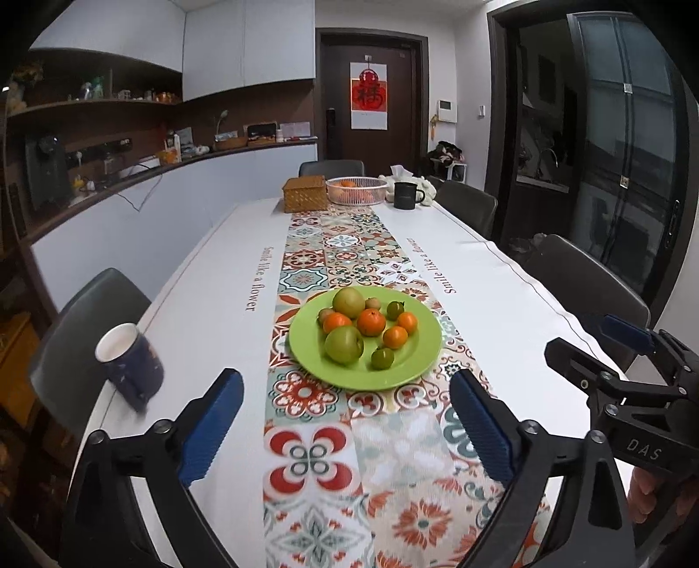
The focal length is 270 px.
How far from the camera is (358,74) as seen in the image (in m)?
1.757

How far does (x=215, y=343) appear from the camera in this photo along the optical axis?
1.260 ft

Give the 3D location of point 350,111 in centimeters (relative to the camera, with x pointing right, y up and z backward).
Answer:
(3.7, 162.7, -195.7)

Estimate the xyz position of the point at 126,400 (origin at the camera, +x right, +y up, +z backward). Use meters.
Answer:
(-0.272, -0.129, -0.231)

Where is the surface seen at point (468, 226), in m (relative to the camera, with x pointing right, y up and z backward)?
(0.411, 0.234, -0.815)

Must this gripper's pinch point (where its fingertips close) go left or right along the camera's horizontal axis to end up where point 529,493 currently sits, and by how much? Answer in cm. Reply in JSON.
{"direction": "right", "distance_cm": 4.5}

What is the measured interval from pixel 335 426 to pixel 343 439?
19 mm

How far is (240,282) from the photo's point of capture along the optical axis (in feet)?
1.754

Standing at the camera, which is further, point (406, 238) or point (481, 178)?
point (481, 178)

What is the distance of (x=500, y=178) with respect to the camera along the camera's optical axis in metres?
1.628

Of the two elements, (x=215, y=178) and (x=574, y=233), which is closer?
(x=574, y=233)

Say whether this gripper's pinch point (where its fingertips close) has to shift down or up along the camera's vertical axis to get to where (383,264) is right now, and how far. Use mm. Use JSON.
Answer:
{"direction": "up", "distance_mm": 106}

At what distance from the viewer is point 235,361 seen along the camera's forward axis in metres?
0.354

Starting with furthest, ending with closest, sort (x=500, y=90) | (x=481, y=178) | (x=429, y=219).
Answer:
(x=481, y=178) → (x=500, y=90) → (x=429, y=219)

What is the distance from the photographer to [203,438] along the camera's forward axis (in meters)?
0.073

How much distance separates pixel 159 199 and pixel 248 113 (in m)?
1.141

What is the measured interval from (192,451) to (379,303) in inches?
14.92

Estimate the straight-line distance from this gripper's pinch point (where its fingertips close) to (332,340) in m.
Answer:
0.198

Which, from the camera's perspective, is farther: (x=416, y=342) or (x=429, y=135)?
(x=429, y=135)

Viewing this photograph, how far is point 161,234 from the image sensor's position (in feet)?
3.792

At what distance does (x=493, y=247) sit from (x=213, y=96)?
210.4 centimetres

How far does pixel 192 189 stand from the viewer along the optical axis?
4.938 ft

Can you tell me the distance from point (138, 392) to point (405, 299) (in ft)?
1.420

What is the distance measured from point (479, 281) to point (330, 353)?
37.6cm

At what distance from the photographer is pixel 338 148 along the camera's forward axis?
2.146m

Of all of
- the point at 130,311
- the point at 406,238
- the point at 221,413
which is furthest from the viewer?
the point at 406,238

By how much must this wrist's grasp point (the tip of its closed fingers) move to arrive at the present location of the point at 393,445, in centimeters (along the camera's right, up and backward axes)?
(5.0, -12.4, -12.2)
